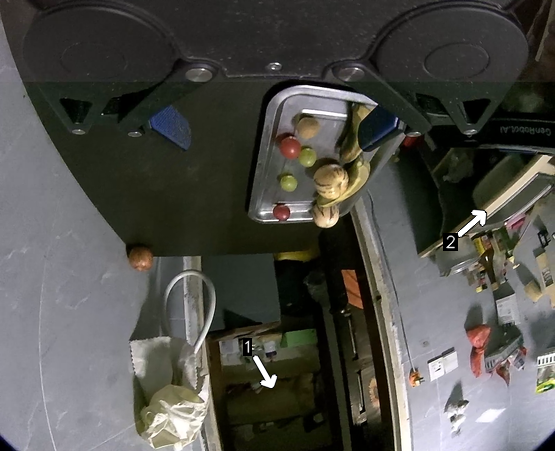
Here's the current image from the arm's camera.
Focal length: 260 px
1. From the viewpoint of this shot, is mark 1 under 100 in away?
yes
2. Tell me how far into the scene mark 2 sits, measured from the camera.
about 26.9 in
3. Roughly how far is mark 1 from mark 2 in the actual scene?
about 76.1 in
